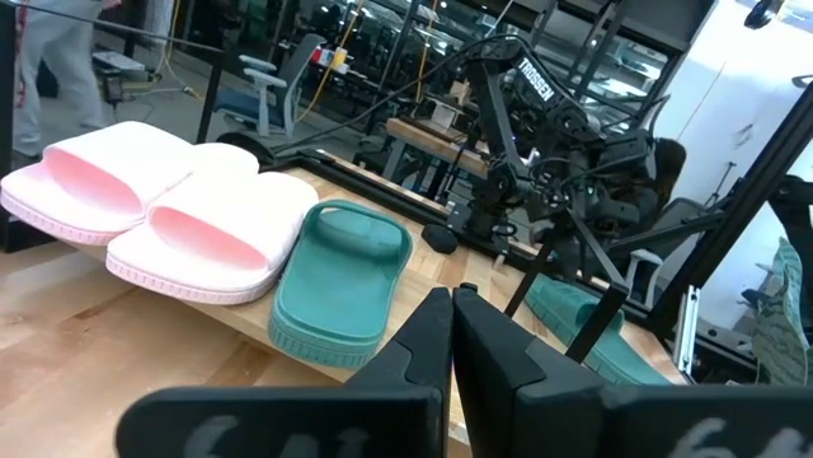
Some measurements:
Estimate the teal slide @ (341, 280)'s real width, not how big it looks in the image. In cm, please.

8.1 centimeters

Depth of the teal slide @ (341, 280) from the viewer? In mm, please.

310 millimeters

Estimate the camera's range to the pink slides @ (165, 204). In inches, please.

11.7 inches

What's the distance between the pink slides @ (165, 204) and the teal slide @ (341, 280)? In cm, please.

13.8 centimeters

